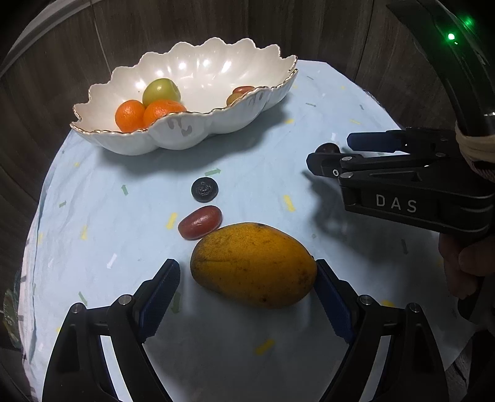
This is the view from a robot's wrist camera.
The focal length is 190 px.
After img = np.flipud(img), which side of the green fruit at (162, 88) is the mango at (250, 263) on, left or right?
Right.
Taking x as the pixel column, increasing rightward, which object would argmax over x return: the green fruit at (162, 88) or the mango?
The mango.
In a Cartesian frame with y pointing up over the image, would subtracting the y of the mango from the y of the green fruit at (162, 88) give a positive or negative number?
Positive.
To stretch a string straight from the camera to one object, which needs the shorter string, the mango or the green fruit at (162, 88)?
The mango.
